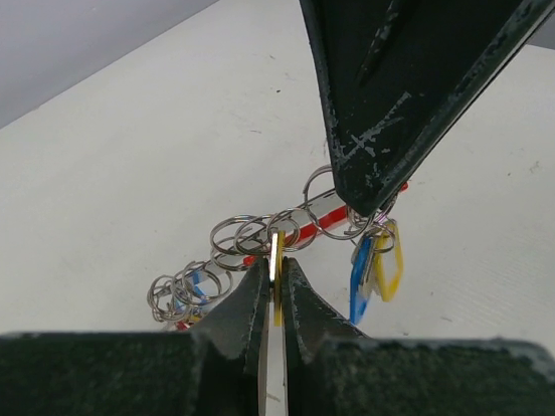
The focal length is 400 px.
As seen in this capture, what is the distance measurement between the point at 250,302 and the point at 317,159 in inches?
11.66

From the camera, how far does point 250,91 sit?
471 millimetres

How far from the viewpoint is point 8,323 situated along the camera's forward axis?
0.994 ft

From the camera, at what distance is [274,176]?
0.372 meters

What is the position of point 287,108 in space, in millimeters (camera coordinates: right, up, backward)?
(11, 111, -441)

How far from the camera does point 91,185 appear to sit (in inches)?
15.62

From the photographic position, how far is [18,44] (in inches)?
19.23

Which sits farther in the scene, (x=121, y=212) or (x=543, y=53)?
(x=543, y=53)

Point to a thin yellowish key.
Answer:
(275, 257)

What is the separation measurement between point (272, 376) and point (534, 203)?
247mm

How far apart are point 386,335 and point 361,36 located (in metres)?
0.216

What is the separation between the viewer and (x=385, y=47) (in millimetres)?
90

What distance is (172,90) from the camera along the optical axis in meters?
0.493

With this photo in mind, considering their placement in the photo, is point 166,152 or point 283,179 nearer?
point 283,179

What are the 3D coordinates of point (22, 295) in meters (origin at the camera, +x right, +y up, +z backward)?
(-0.209, -0.072, -0.318)

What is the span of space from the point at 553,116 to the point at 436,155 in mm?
128

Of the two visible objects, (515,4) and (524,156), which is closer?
(515,4)

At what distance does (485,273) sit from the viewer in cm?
28.1
